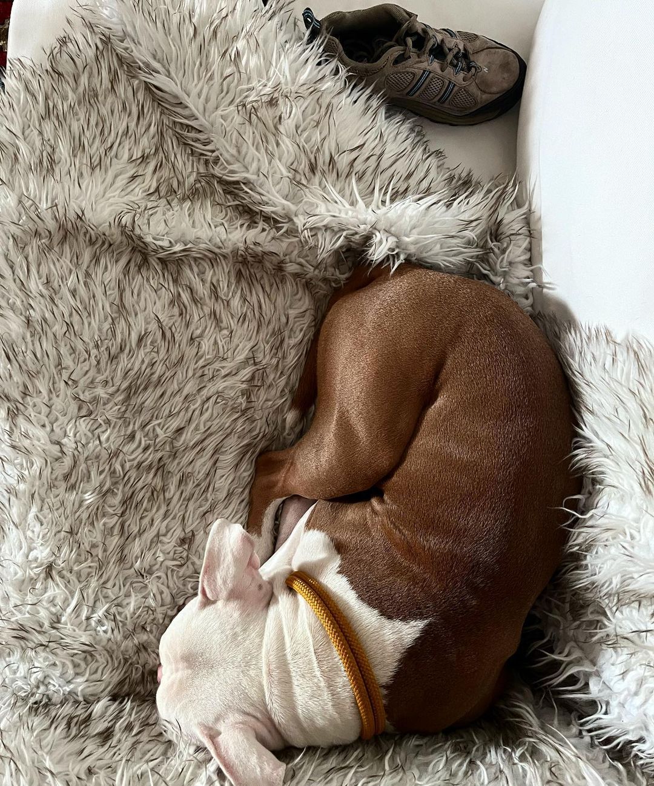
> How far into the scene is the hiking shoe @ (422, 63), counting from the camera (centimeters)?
108.7 centimeters
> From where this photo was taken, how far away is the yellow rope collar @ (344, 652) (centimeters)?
92.3 centimeters
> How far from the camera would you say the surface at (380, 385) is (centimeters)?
97.3 centimeters
